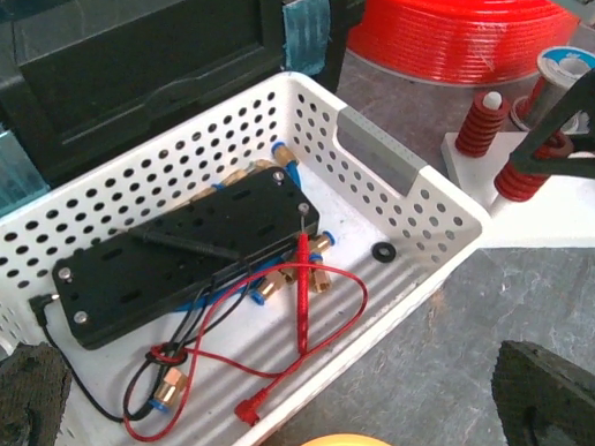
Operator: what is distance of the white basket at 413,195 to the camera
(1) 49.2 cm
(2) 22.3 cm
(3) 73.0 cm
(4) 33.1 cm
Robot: (4) 33.1 cm
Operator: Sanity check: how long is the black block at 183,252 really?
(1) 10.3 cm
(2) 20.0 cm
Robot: (2) 20.0 cm
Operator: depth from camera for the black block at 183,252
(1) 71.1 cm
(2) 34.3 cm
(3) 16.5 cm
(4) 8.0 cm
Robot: (2) 34.3 cm
